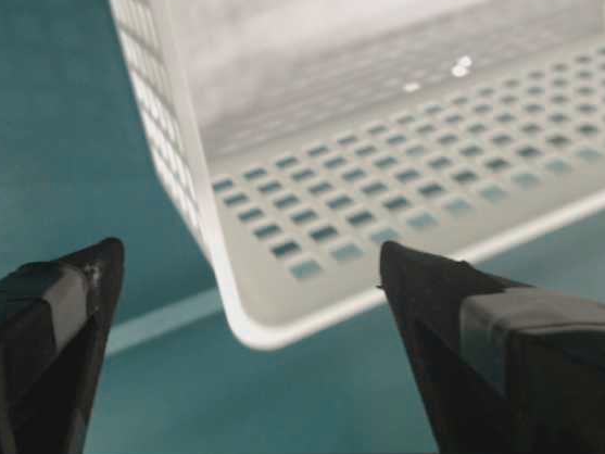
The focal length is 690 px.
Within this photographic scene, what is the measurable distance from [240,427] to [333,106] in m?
0.17

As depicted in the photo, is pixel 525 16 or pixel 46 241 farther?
pixel 525 16

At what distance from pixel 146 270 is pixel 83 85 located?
8.7 centimetres

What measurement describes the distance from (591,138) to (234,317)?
0.542 ft

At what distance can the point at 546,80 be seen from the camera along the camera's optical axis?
1.091ft

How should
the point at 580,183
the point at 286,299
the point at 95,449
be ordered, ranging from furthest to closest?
the point at 95,449
the point at 580,183
the point at 286,299

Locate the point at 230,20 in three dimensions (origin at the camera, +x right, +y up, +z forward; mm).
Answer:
(-29, 85, 283)

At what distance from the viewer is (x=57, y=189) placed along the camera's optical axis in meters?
0.28

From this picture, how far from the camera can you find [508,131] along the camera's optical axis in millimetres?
291

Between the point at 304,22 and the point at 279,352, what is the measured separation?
16.3cm

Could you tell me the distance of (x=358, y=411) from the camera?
0.38 meters

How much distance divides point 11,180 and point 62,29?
6.3cm

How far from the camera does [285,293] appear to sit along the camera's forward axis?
21.9cm

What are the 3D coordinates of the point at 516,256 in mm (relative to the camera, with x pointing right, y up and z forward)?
(123, -17, 403)

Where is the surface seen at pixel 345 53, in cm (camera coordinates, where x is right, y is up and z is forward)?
(2.0, 7.8, 31.2)

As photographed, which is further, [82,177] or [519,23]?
[519,23]

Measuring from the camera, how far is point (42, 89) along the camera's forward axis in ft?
0.86

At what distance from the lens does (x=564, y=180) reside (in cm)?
25.1

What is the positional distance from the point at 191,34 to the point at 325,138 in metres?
0.07

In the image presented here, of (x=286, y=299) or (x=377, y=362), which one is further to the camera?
(x=377, y=362)

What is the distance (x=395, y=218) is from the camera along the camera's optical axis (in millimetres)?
246

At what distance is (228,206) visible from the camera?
0.895 ft

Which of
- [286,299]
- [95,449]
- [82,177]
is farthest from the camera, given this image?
[95,449]
